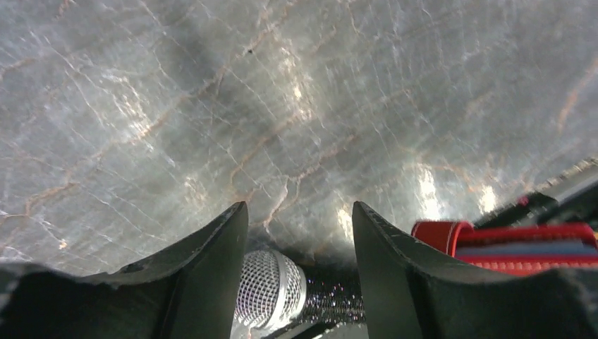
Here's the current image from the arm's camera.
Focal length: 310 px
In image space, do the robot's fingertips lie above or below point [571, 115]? Below.
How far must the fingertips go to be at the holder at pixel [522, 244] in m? Around 0.097 m.
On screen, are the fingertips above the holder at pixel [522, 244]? Yes.
